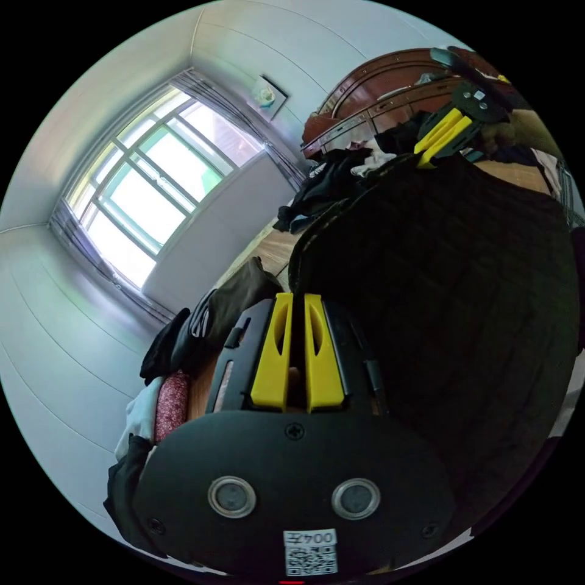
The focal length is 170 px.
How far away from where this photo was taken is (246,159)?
2075 millimetres

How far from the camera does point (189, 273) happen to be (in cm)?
215.4

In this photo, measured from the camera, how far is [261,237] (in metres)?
1.398

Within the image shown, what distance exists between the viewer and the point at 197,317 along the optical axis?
68.2 centimetres

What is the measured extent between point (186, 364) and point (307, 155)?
102.54 inches

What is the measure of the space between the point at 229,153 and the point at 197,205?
96.5cm

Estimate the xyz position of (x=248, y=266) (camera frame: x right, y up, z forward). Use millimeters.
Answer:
(-212, 141, 766)

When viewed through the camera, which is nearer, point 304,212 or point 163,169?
point 304,212

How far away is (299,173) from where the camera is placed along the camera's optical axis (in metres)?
2.187

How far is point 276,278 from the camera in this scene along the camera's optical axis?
715mm

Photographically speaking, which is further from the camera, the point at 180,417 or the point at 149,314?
the point at 149,314

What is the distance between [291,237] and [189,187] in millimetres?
2133

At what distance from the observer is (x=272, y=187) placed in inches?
88.77

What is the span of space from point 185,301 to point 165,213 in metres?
1.315

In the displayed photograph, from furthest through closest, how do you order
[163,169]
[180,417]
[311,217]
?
[163,169], [311,217], [180,417]

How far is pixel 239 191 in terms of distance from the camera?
82.75 inches

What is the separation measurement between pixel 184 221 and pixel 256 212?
1040 millimetres

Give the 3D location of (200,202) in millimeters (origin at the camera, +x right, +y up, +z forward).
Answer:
(-1285, 1296, 1942)

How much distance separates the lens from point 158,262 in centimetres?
192.8

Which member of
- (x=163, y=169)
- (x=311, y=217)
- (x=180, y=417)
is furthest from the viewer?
(x=163, y=169)

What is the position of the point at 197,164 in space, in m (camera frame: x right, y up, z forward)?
(-1.395, 1.915, 1.791)

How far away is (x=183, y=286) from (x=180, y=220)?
3.106 ft
